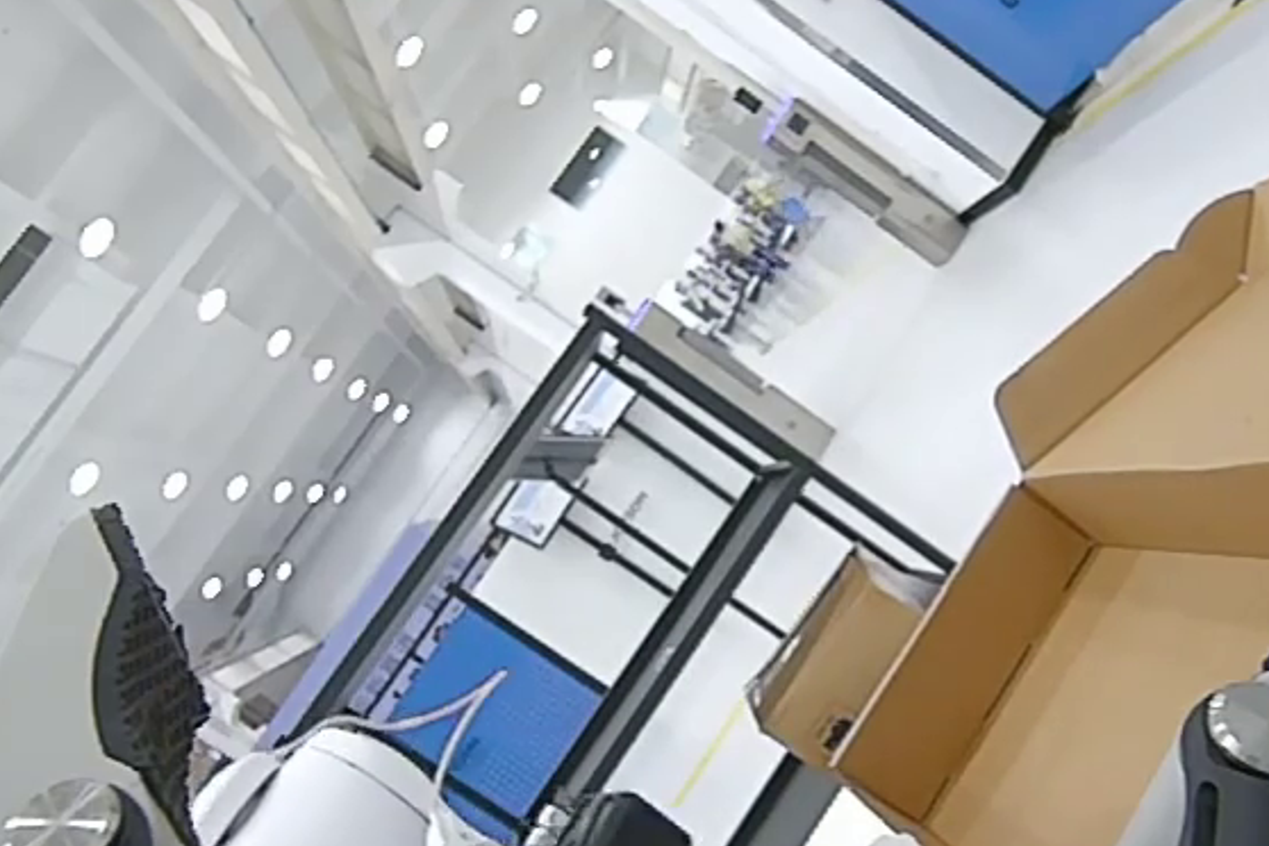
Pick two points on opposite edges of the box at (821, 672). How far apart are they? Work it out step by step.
Real size: about 29.1 cm
Endpoints: (779, 739), (889, 569)
Apparent size = sqrt((889 - 779)^2 + (739 - 569)^2) = 202 px
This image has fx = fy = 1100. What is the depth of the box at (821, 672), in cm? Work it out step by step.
Distance = focal length * real size / apparent size = 1100 * 29.1 / 202 = 158.5 cm
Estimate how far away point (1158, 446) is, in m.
0.557
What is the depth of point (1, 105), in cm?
362.6
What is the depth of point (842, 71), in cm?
404.6
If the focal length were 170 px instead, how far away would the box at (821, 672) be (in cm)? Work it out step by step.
Distance = focal length * real size / apparent size = 170 * 29.1 / 202 = 24.5 cm
